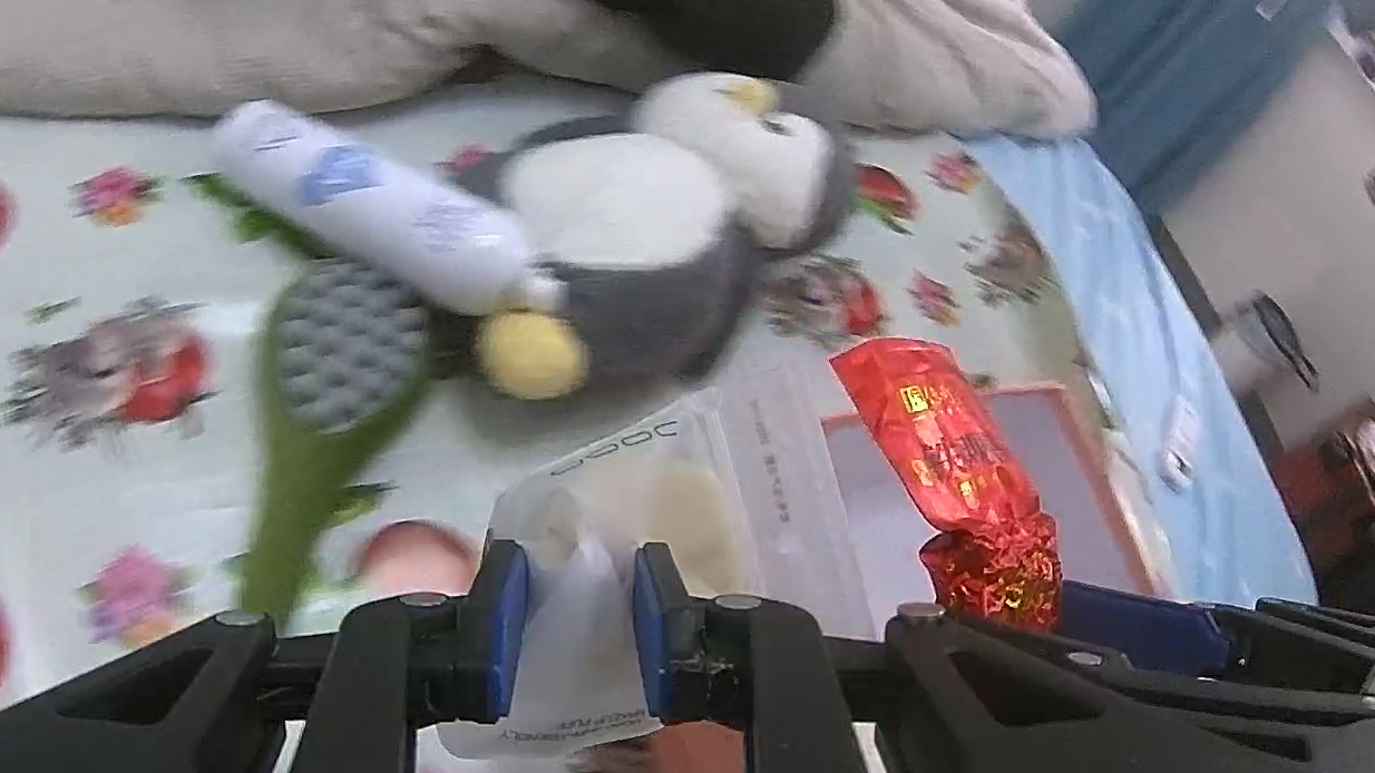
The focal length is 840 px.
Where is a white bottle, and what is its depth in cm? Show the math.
Position in the image: (383, 205)
Endpoints: (364, 261), (412, 166)
Apparent size = sqrt((412 - 364)**2 + (261 - 166)**2) = 106 px
Physical size ~ 6.0 cm
Distance = focal length * physical size / apparent size = 840 * 6.0 / 106 = 47.5 cm
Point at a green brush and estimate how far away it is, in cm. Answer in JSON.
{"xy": [328, 394], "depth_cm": 42.4}
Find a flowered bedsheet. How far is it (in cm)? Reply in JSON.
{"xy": [27, 339], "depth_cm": 41.1}
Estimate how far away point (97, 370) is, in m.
0.42
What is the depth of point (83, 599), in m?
0.36
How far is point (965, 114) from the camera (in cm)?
83.0
